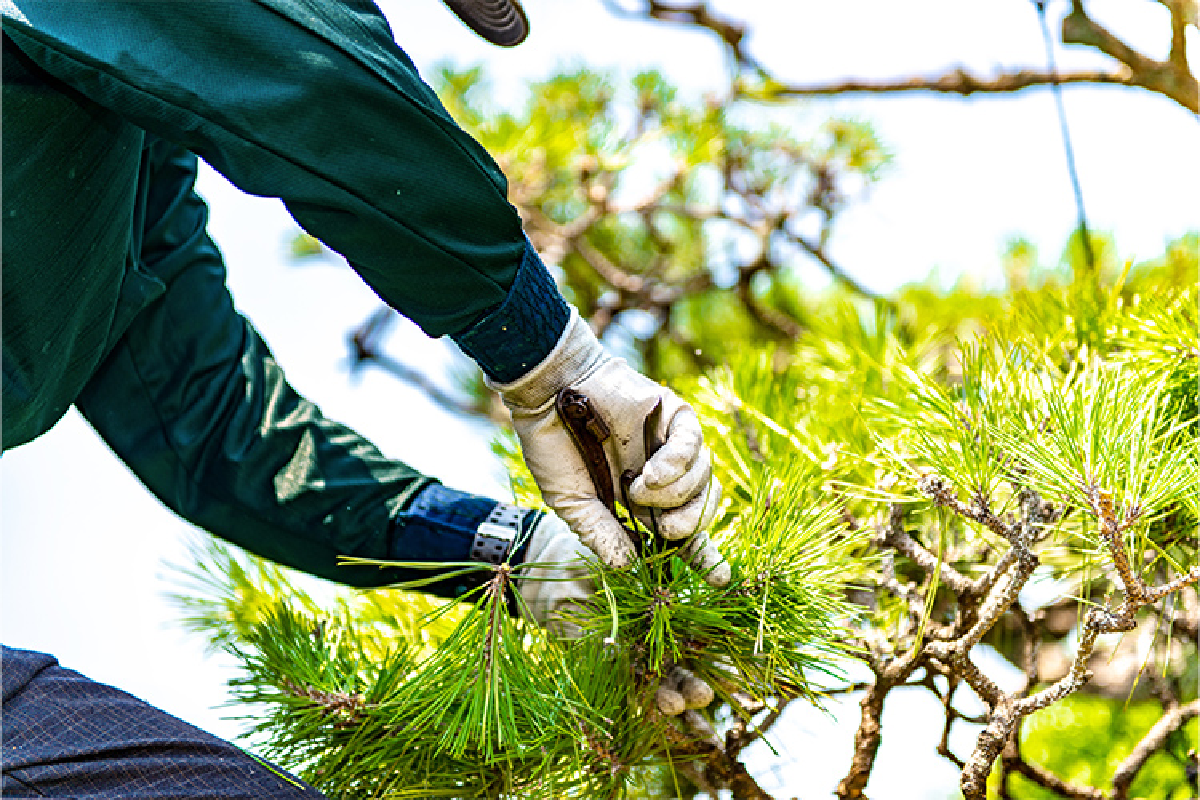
Question: Tell me the distance from the viewpoint to the pruning shears at (x=597, y=461).
Answer: 1090 millimetres

Question: Tell me the distance from the viewpoint to the spot at pixel (x=447, y=221).
Answer: 1020 millimetres

Question: Along the viewing direction, how far away is the white work glove at (x=623, y=450)?
Answer: 1106 millimetres

Question: Tell me the distance from the camera to the spot at pixel (x=621, y=655).
Answer: 1072 millimetres

Question: how far away is the jacket cuff at (x=448, y=536) from the camera in this shot
Answer: 1236 millimetres

Question: Quick one: depth of the spot at pixel (x=948, y=460)?
Answer: 1052 millimetres

Question: In this picture, how far from the camera is the spot at pixel (x=732, y=616)?
Answer: 1074 millimetres

Question: From the pruning shears at (x=597, y=461), how far is the jacket cuff at (x=448, y=536)?
Answer: 196 millimetres

